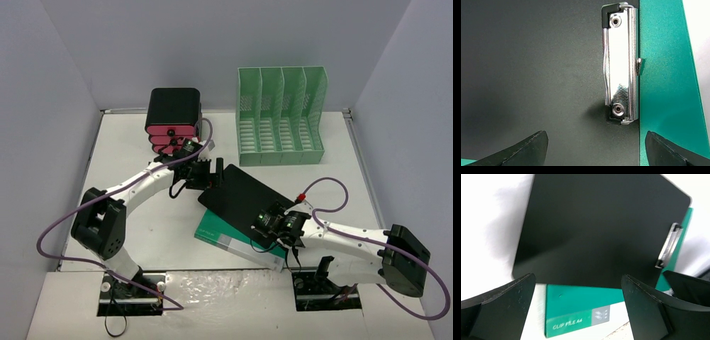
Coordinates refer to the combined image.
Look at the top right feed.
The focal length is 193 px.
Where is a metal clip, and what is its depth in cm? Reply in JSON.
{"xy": [620, 64], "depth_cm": 15.5}
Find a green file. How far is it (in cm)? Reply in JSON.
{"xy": [665, 81], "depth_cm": 15.6}
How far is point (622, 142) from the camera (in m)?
0.183
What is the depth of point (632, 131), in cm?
17.7
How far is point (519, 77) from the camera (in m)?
0.204
